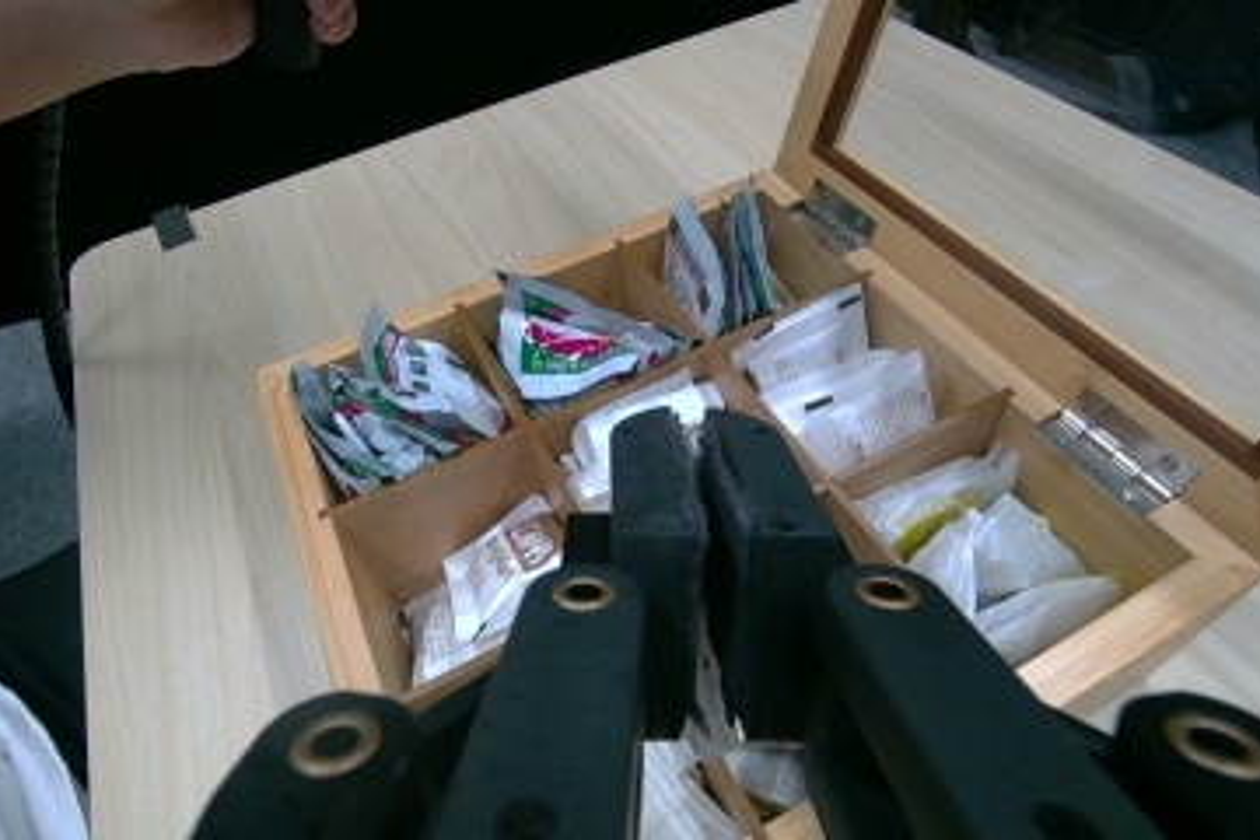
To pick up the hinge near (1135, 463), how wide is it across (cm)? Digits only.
1.8
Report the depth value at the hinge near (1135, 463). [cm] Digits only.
22.1
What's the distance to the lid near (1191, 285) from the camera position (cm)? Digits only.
36.7
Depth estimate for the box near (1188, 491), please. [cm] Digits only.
21.1
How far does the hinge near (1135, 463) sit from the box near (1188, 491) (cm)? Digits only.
1.5
